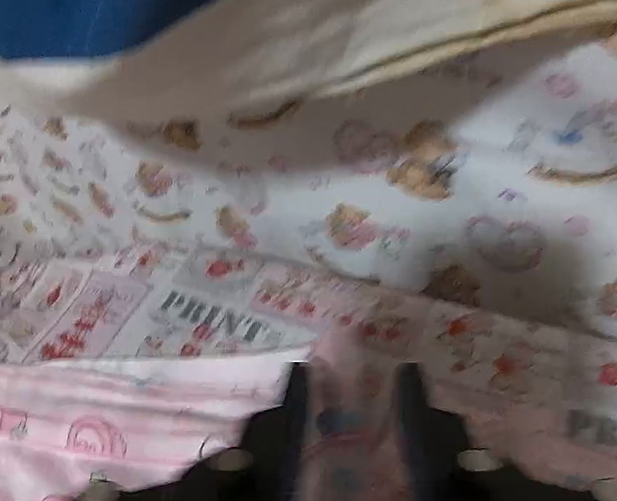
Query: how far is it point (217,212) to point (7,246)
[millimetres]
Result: 326 mm
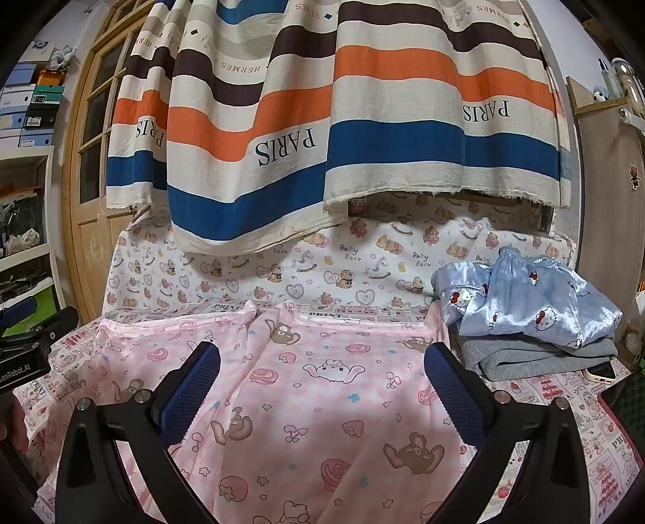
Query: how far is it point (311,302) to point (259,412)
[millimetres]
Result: 290 mm
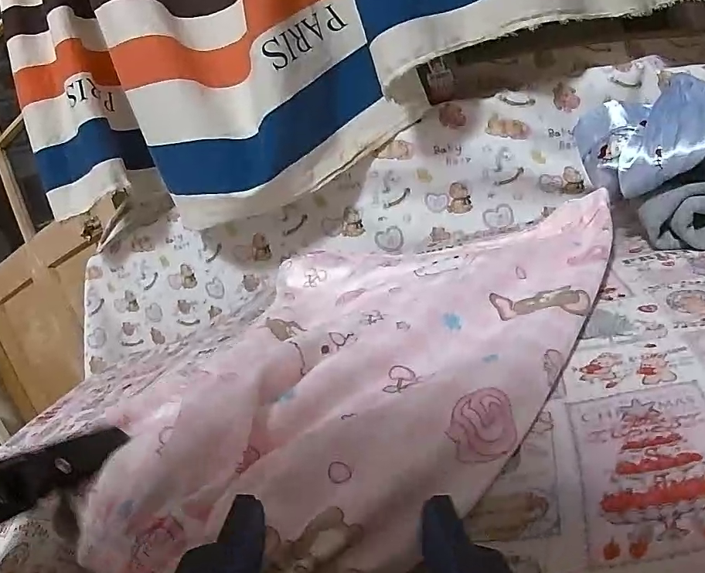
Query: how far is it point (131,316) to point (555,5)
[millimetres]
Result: 720 mm
